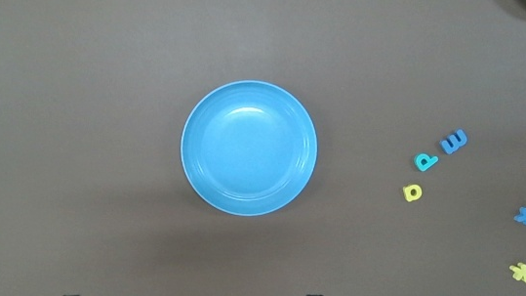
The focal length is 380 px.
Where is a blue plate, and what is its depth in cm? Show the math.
Location: (249, 142)
Edges: (181, 148), (316, 148)
Span in the image = 316 - 181 = 135 px
Actual span ≈ 19.7 cm
Depth = focal length · actual span / span in the image = 380 · 19.7 / 135 = 55.5 cm
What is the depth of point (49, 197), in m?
0.58
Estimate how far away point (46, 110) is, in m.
0.56
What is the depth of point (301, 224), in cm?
59.0
